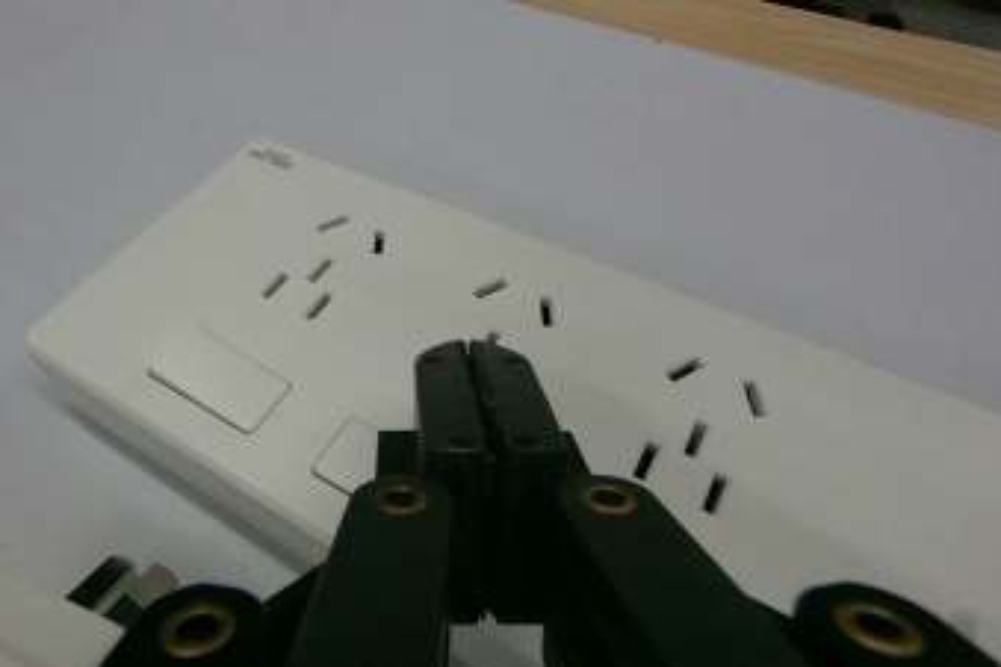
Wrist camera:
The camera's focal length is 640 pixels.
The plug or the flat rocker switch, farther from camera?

the flat rocker switch

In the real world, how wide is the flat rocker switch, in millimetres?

about 14 mm

